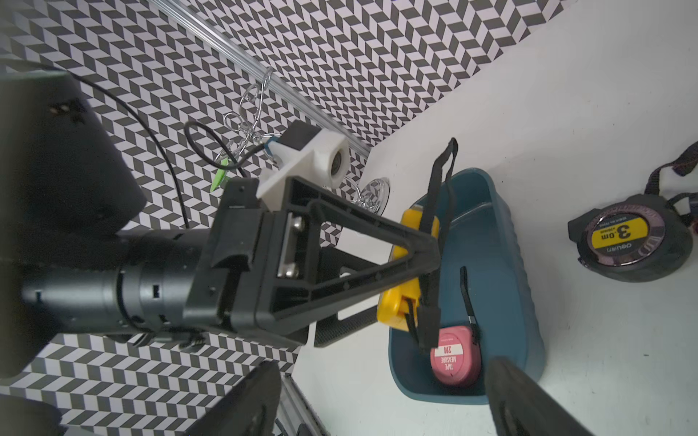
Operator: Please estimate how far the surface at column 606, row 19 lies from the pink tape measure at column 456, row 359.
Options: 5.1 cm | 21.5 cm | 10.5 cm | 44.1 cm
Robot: 44.1 cm
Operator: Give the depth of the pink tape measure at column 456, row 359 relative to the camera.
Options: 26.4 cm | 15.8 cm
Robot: 26.4 cm
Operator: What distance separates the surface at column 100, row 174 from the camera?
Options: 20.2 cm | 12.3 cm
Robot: 12.3 cm
